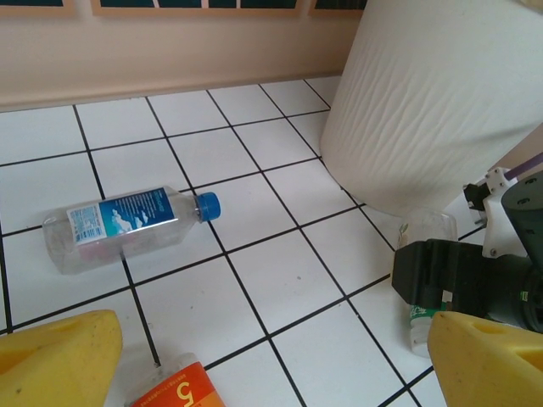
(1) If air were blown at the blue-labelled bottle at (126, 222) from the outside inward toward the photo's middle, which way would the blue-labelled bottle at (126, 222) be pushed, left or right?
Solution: right
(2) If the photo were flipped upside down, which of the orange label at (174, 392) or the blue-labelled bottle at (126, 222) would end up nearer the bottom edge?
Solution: the blue-labelled bottle
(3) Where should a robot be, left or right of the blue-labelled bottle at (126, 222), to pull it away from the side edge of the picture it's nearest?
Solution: right
